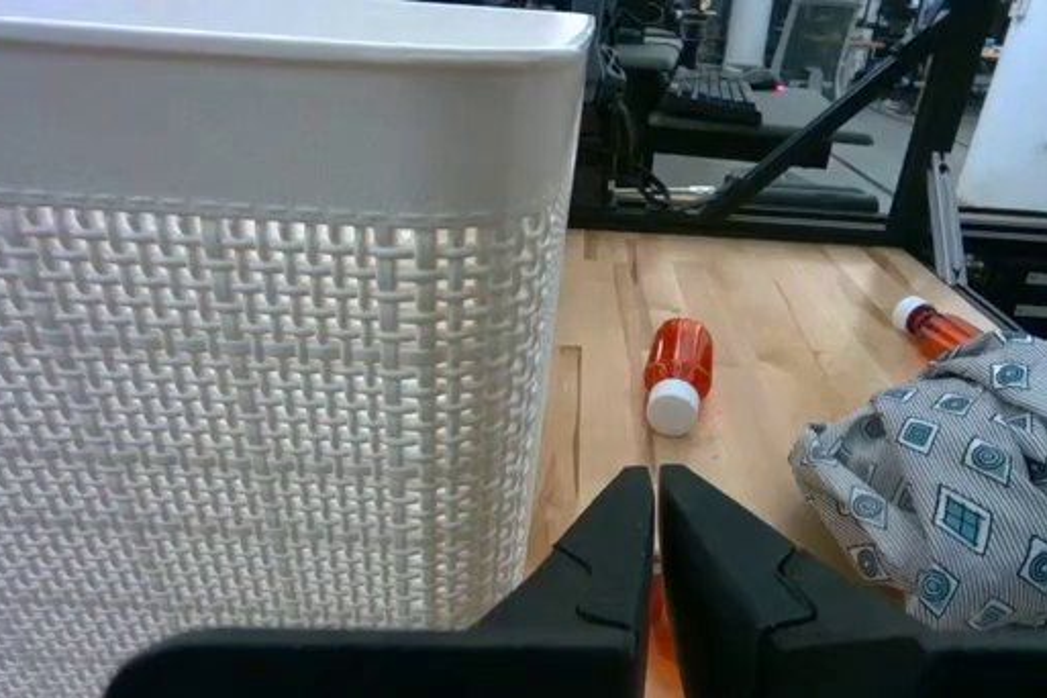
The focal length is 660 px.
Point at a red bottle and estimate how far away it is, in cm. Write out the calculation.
Position in the image: (680, 364)
Edge pixels: (645, 377), (711, 377)
Size in pixels = 711 - 645 = 66 px
True size: about 4.1 cm
Depth = focal length * true size / size in pixels = 660 * 4.1 / 66 = 41.0 cm
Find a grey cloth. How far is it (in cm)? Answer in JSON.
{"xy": [1025, 490], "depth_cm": 23.4}
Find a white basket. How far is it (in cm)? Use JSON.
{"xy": [254, 180], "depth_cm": 10.3}
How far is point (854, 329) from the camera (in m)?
0.546
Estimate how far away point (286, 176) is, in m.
0.103
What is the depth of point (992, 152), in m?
3.472
